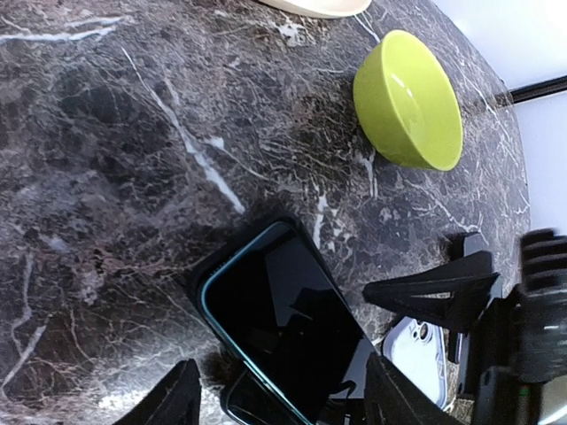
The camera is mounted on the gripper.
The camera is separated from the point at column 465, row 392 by thirteen centimetres.
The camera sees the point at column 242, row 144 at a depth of seventeen centimetres.
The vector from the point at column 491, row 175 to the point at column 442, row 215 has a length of twenty centimetres.
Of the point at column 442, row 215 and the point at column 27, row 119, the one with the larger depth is the point at column 442, row 215.
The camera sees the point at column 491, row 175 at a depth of thirty-nine centimetres.
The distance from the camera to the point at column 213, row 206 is sixteen centimetres.
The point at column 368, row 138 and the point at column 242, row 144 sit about ten centimetres from each other.
